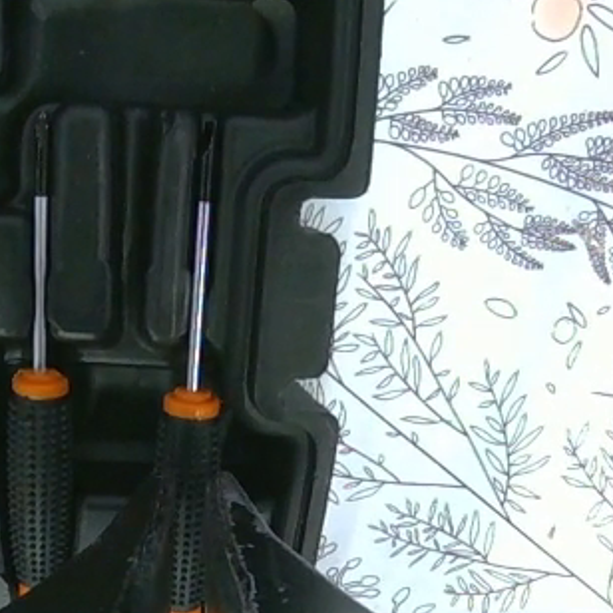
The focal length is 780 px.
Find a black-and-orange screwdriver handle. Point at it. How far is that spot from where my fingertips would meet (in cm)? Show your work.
Where the fingertips would meet: at (188, 490), depth: about 14.9 cm
Black-and-orange screwdriver handle: at (40, 428), depth: about 15.3 cm
Ahead = object depth - fingertip depth = 15.3 - 14.9 = 0.4 cm
Right of the fingertips: about -2.9 cm
Down from the fingertips: about -1.2 cm
Distance = sqrt(ahead^2 + right^2 + down^2) = sqrt(0.4^2 + (-2.9)^2 + (-1.2)^2) = 3.2 cm
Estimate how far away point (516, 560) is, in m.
0.20
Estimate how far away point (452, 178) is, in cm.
16.8
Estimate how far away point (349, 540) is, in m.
0.19
